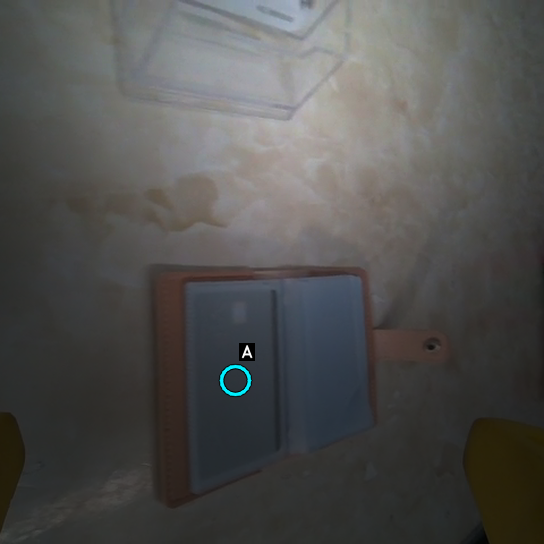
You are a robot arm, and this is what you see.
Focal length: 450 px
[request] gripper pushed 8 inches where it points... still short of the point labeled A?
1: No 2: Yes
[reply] 1
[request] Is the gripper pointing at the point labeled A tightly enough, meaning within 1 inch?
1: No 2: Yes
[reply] 1
